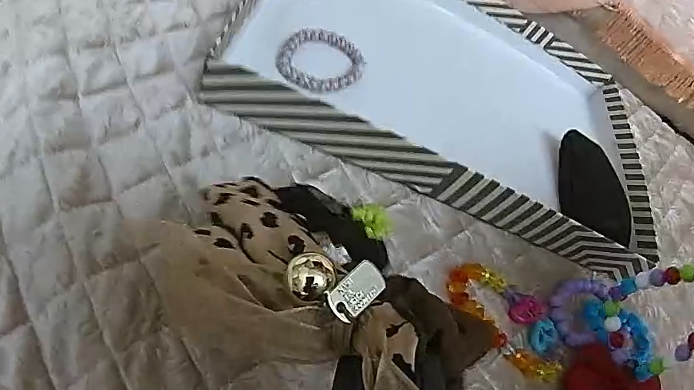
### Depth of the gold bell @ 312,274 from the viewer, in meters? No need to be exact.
About 0.12 m.

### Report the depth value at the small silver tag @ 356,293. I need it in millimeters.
About 123 mm.

